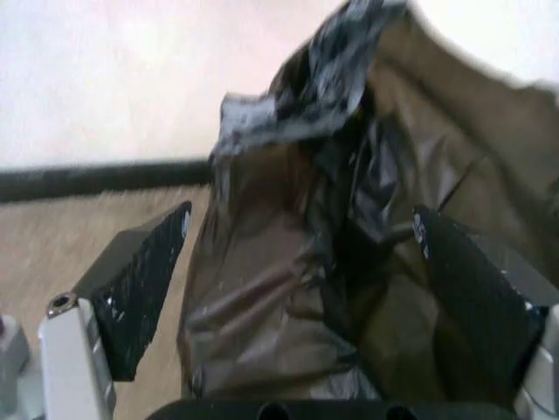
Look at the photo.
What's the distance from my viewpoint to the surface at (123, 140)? Around 431 millimeters.
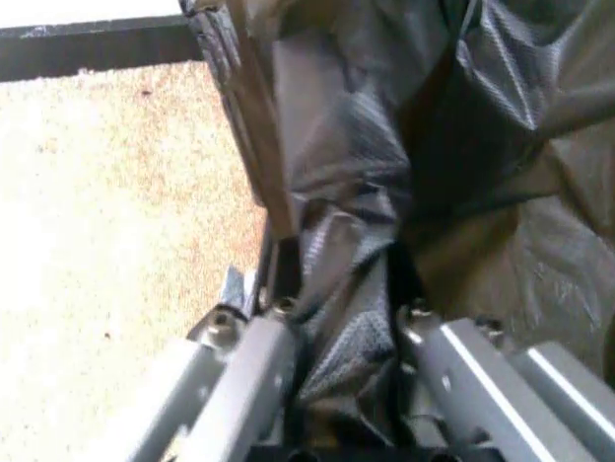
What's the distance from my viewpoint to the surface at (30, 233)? Around 339 millimeters.
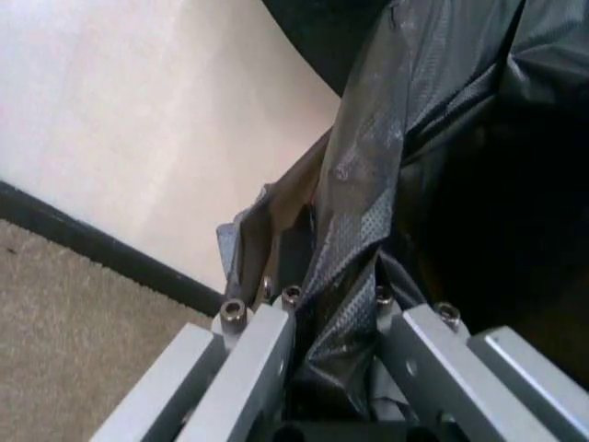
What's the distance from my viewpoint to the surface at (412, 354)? Around 80 millimeters.
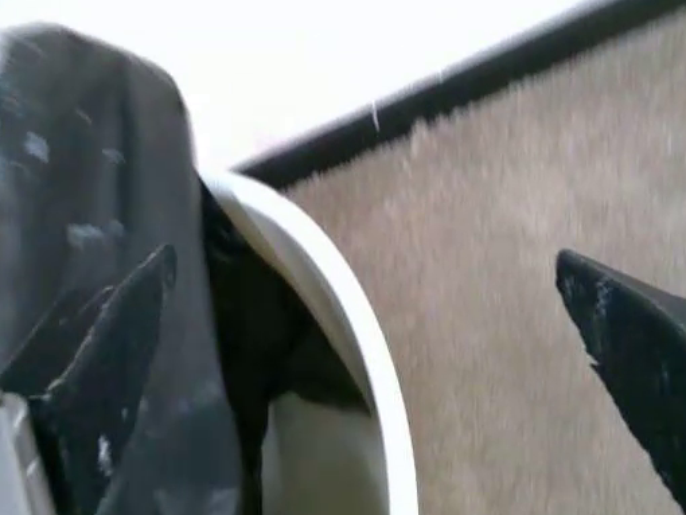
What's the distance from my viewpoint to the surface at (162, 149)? Around 176 millimeters.
